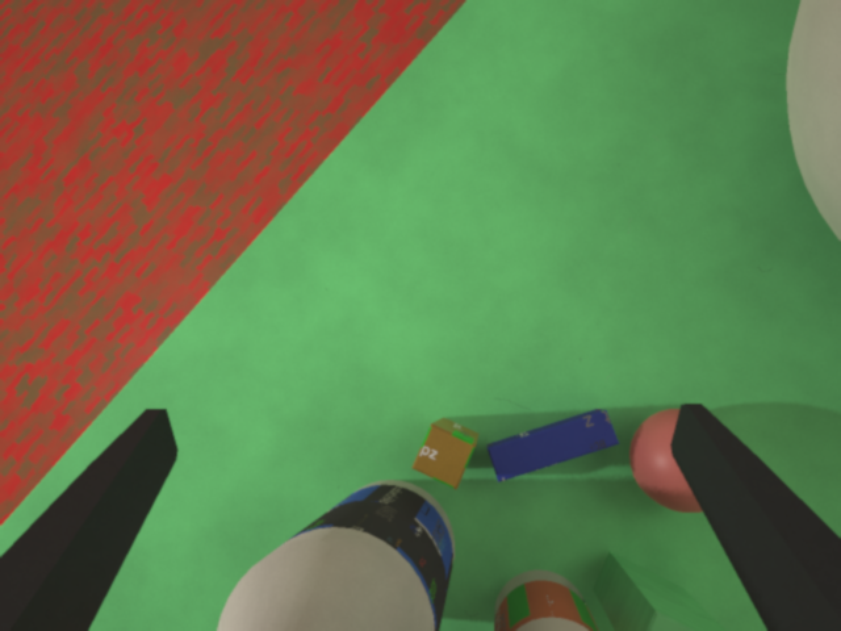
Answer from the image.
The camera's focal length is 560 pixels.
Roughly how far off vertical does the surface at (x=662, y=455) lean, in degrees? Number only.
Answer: 51
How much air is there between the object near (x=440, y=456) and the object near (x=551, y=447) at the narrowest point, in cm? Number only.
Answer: 0.5
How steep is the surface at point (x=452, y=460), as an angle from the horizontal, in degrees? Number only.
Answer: 0
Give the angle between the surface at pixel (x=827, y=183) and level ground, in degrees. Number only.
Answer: 74
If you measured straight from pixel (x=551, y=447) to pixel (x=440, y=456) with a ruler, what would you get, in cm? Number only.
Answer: 5.9
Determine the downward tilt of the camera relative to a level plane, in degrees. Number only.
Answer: 79
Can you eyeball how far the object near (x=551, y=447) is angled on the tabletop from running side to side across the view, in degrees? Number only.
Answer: 18
